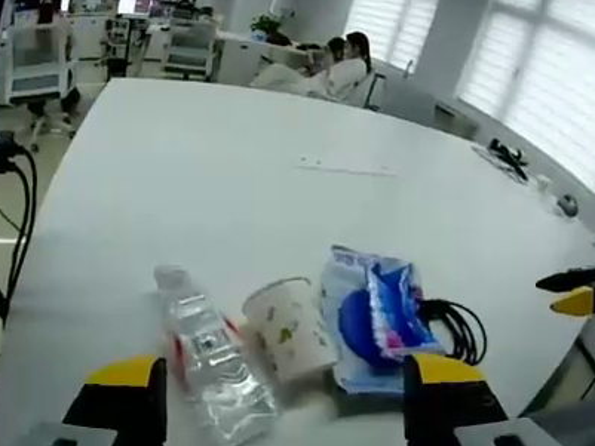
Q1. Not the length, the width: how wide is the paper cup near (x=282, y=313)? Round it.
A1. ~5 cm

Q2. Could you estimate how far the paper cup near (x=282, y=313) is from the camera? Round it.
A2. ~25 cm

